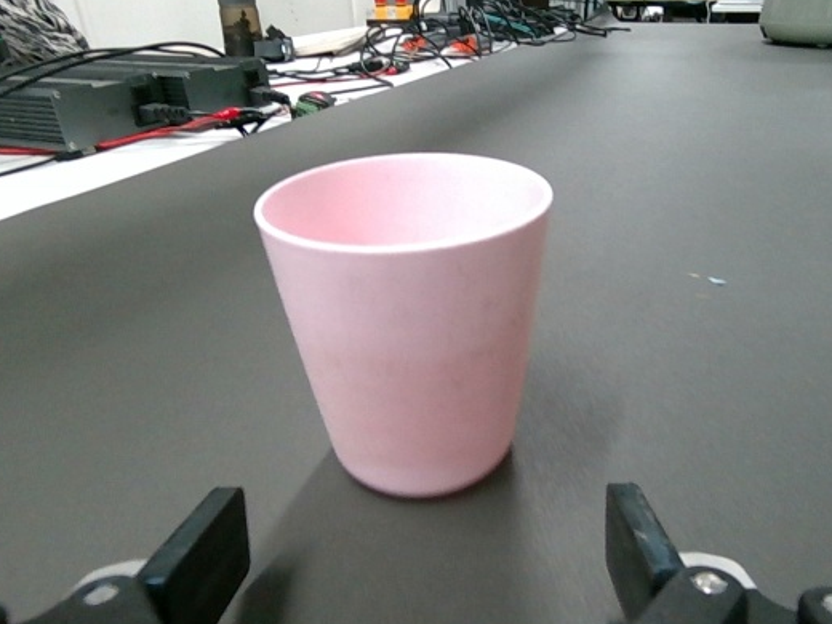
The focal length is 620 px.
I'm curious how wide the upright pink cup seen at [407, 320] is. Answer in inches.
About 2.4 inches.
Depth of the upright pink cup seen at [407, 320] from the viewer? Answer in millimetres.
About 137 millimetres.
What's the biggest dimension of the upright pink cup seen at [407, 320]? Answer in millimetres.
About 99 millimetres.
